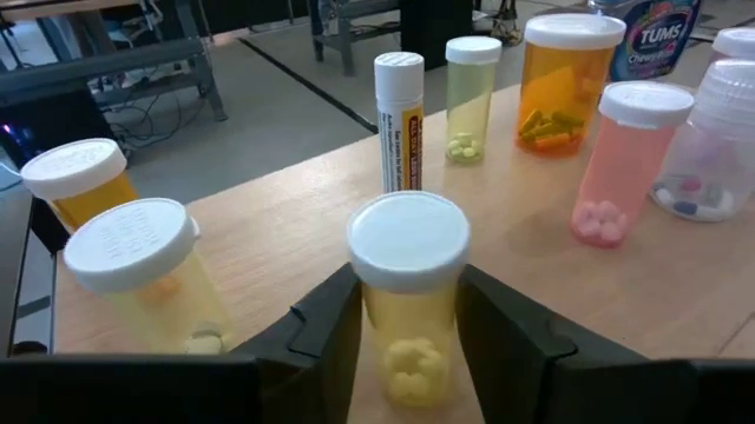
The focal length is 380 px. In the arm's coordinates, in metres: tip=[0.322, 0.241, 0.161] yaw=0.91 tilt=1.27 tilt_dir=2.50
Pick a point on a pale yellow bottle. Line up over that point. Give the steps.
Pale yellow bottle: at (406, 293)
Where the gripper would land: (415, 281)
Offset right in the image ≈ -0.003 m
Offset up in the image ≈ -0.022 m
Image right, in the arm's axes = (cos(yaw), sin(yaw)) = (cos(0.91), sin(0.91)) = (0.614, 0.790)
Image up, in the arm's axes = (-sin(yaw), cos(yaw)) = (-0.790, 0.614)
Move = offset right × image right + offset up × image up = -0.003 × (0.614, 0.790) + (-0.022) × (-0.790, 0.614) = (0.016, -0.016) m
Target = tip + move = (0.322, 0.241) + (0.016, -0.016) = (0.338, 0.225) m
Length of the move = √(0.016² + (-0.016)²) = 0.023 m
Lined up before the move (within 0.02 m)? 0.023 ≥ 0.02, so no
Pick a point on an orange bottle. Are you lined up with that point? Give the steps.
Orange bottle: at (570, 77)
Where the gripper would land: (415, 281)
Offset right in the image ≈ 0.086 m
Offset up in the image ≈ 0.118 m
Image right, in the arm's axes = (cos(yaw), sin(yaw)) = (cos(0.91), sin(0.91)) = (0.614, 0.790)
Image up, in the arm's axes = (-sin(yaw), cos(yaw)) = (-0.790, 0.614)
Move = offset right × image right + offset up × image up = 0.086 × (0.614, 0.790) + 0.118 × (-0.790, 0.614) = (-0.040, 0.140) m
Target = tip + move = (0.322, 0.241) + (-0.040, 0.140) = (0.282, 0.381) m
Length of the move = √((-0.040)² + 0.140²) = 0.146 m
Lined up (within 0.02 m)? 0.146 ≥ 0.02, so no
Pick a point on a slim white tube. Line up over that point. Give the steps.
Slim white tube: at (399, 118)
Where the gripper would land: (415, 281)
Offset right in the image ≈ -0.002 m
Offset up in the image ≈ 0.064 m
Image right, in the arm's axes = (cos(yaw), sin(yaw)) = (cos(0.91), sin(0.91)) = (0.614, 0.790)
Image up, in the arm's axes = (-sin(yaw), cos(yaw)) = (-0.790, 0.614)
Move = offset right × image right + offset up × image up = -0.002 × (0.614, 0.790) + 0.064 × (-0.790, 0.614) = (-0.052, 0.038) m
Target = tip + move = (0.322, 0.241) + (-0.052, 0.038) = (0.270, 0.279) m
Length of the move = √((-0.052)² + 0.038²) = 0.064 m
Lined up before the move (within 0.02 m)? 0.064 ≥ 0.02, so no
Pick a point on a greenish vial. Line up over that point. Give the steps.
Greenish vial: at (473, 95)
Where the gripper would land: (415, 281)
Offset right in the image ≈ 0.039 m
Offset up in the image ≈ 0.119 m
Image right, in the arm's axes = (cos(yaw), sin(yaw)) = (cos(0.91), sin(0.91)) = (0.614, 0.790)
Image up, in the arm's axes = (-sin(yaw), cos(yaw)) = (-0.790, 0.614)
Move = offset right × image right + offset up × image up = 0.039 × (0.614, 0.790) + 0.119 × (-0.790, 0.614) = (-0.070, 0.104) m
Target = tip + move = (0.322, 0.241) + (-0.070, 0.104) = (0.252, 0.345) m
Length of the move = √((-0.070)² + 0.104²) = 0.125 m
Lined up before the move (within 0.02 m)? 0.125 ≥ 0.02, so no
